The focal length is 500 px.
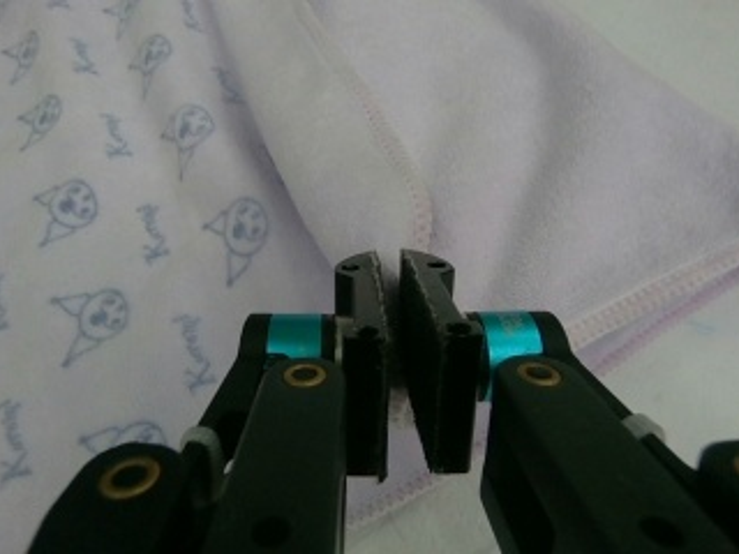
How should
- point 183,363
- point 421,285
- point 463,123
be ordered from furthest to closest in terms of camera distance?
point 463,123
point 183,363
point 421,285

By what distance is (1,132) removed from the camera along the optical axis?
0.211 metres

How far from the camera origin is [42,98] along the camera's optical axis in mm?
218

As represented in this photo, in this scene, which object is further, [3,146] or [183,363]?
[3,146]

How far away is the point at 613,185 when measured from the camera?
0.168 m

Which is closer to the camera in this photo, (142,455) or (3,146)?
(142,455)

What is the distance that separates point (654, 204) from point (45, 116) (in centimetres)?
24.2

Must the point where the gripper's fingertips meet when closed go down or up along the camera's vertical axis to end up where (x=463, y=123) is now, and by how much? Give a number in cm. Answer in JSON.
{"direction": "up", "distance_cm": 6.5}

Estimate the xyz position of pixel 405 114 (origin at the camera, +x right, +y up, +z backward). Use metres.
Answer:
(0.014, 0.064, -0.198)

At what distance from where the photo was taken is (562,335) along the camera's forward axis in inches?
3.33

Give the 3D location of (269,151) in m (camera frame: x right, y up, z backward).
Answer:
(-0.038, 0.047, -0.187)

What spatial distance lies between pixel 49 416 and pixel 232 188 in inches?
3.96

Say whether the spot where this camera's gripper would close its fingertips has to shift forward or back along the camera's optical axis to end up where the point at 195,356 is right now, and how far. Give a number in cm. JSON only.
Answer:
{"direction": "forward", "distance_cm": 5.1}

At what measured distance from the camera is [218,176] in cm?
19.3

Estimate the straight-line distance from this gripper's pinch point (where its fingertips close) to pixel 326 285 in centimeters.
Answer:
6.3

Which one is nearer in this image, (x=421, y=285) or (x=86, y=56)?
(x=421, y=285)

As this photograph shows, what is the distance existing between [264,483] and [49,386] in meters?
0.145

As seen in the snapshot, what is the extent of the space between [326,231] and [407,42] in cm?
10.3

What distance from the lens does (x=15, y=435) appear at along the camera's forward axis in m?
0.152

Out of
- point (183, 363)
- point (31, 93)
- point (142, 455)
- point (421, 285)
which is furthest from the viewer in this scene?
point (31, 93)

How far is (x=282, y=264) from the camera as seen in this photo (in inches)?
7.00

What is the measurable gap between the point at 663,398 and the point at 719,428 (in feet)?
0.050

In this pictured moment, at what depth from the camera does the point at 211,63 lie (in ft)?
0.721

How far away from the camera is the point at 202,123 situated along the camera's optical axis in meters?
0.204

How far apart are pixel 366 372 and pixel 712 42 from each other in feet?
0.740

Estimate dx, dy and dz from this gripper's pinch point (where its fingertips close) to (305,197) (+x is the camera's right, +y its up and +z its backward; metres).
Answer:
(-0.024, 0.034, -0.060)

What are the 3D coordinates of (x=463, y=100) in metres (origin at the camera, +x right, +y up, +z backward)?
(0.036, 0.069, -0.198)
